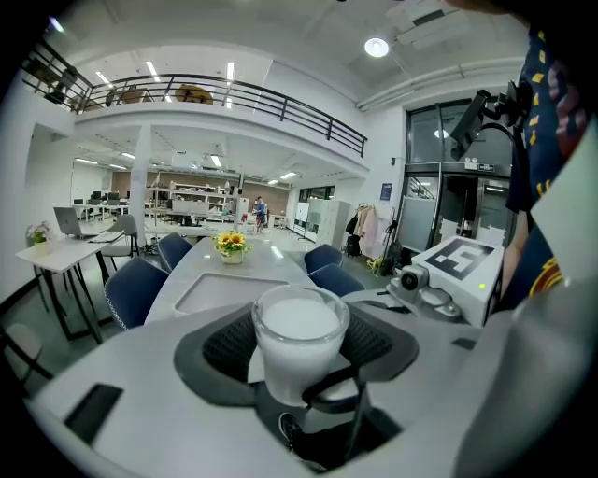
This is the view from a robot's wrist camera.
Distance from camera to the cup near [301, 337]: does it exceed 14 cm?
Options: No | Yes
No
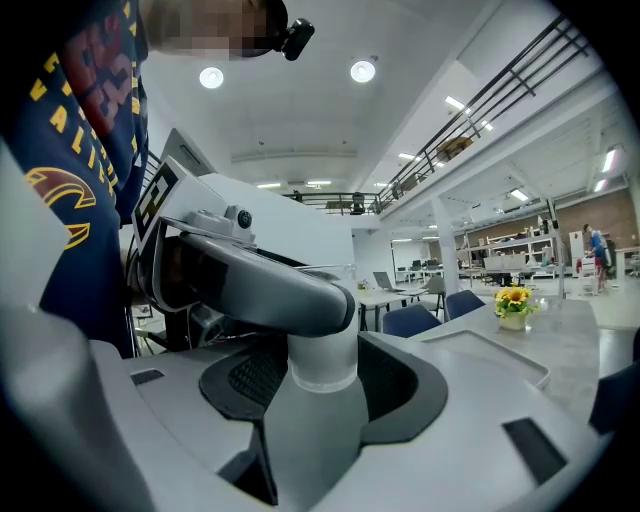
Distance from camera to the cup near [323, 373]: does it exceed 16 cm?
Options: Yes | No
No
